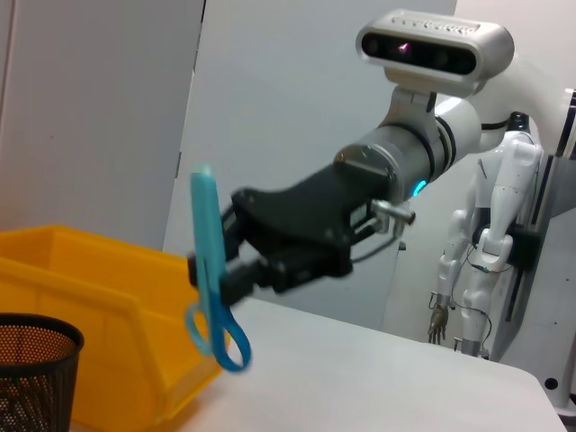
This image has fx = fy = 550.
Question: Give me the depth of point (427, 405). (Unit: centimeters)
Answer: 60.7

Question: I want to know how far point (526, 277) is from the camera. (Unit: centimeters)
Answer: 193.9

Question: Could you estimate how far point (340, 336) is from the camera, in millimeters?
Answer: 773

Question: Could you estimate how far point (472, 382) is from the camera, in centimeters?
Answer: 69.8

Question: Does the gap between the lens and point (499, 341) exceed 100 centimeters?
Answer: yes

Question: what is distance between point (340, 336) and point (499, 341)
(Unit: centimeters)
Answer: 142.3

